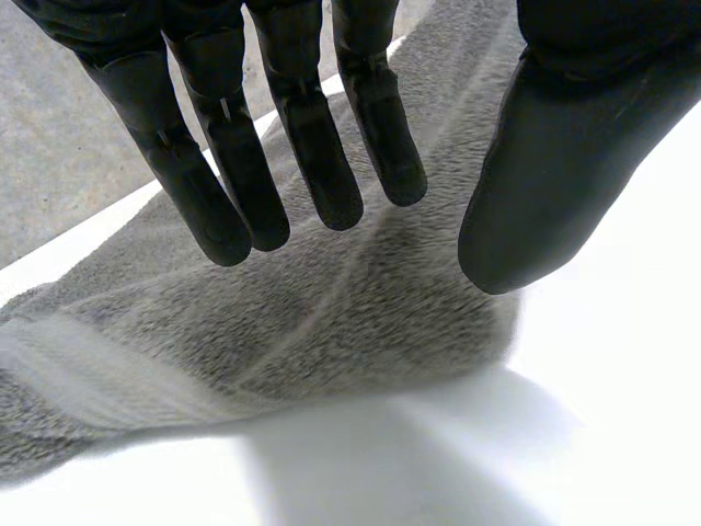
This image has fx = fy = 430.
Point (123,175) lies at roughly 644mm from the camera.
Between point (271,105) and point (69,214), the one closer to the camera is point (69,214).
Measured from the camera, point (146,171) is 661mm away.
Going straight from point (146,171) to point (252,53) covers 265mm.
The range from the camera to point (47,83) is 566mm.
Point (252,53) appears at a camera distance of 715mm.
The camera is separated from point (39,132) by 573mm.
